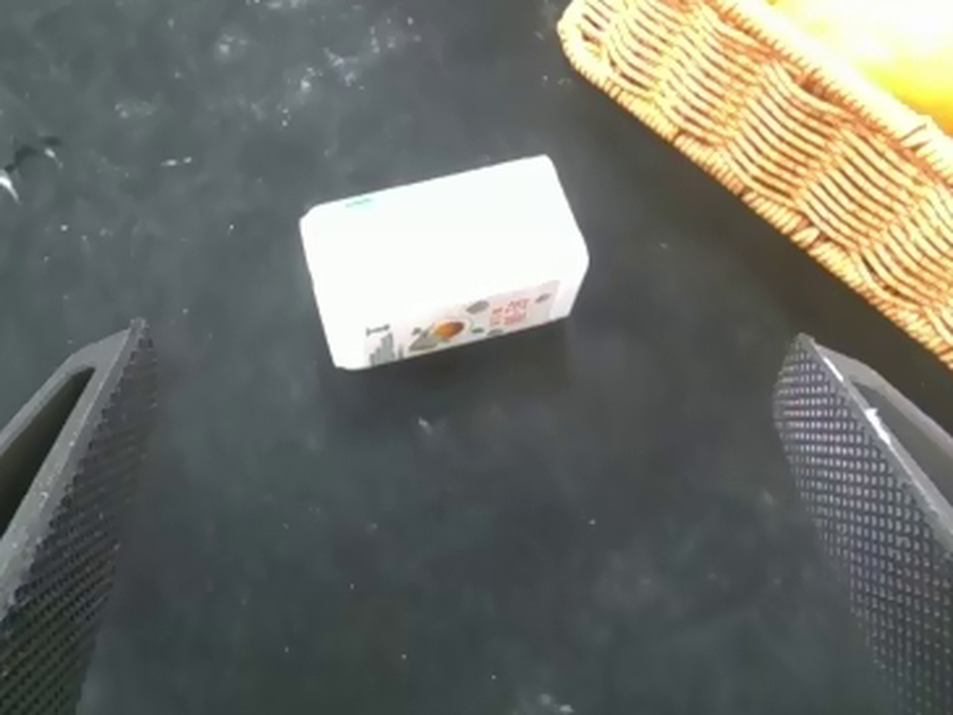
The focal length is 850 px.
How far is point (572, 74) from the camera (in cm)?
32.9
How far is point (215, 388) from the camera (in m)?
0.277
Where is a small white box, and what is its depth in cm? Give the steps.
Pixel: (446, 260)
Edges: (317, 293), (577, 231)
Span in pixels = √((577 - 317)² + (293 - 231)²) = 267 px
Real span ≈ 8.1 cm
Depth = focal length × real span / span in pixels = 850 × 8.1 / 267 = 25.8 cm
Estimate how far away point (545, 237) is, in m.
0.259
